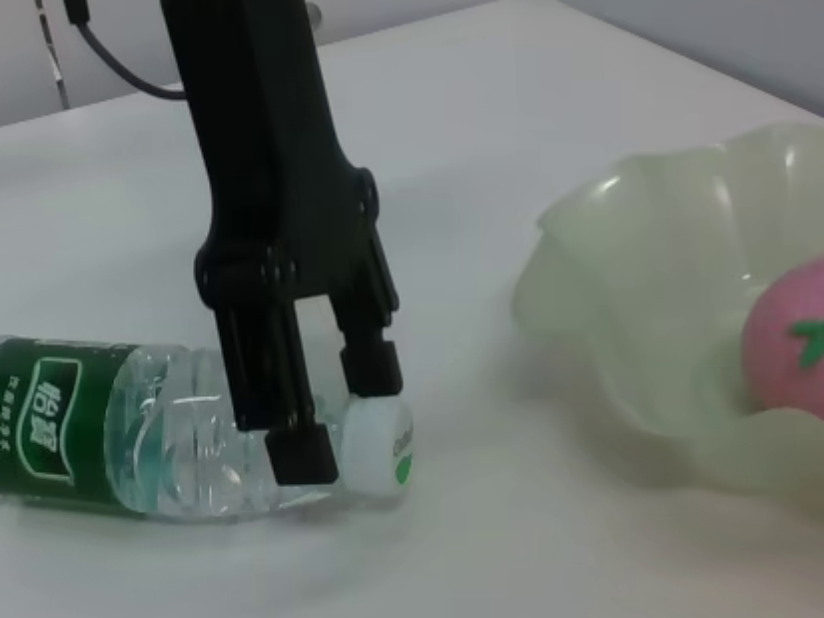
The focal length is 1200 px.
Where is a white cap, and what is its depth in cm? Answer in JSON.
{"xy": [378, 449], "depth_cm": 39.0}
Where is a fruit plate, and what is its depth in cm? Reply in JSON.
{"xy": [653, 369], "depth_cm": 45.5}
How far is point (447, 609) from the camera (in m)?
0.375
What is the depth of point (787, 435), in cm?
34.2
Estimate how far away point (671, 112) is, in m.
0.668
